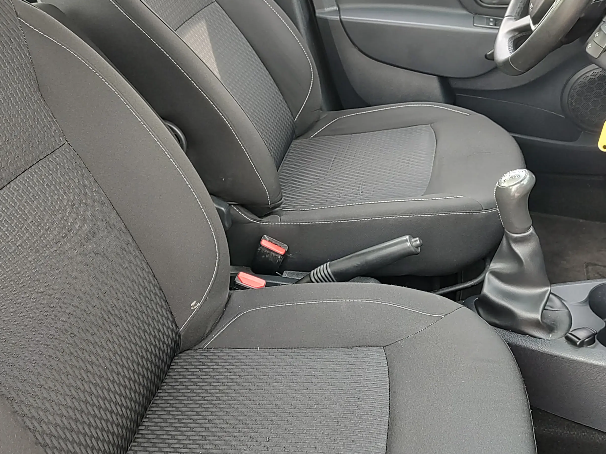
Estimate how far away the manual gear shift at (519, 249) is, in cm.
97.5
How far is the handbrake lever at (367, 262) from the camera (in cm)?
107.4
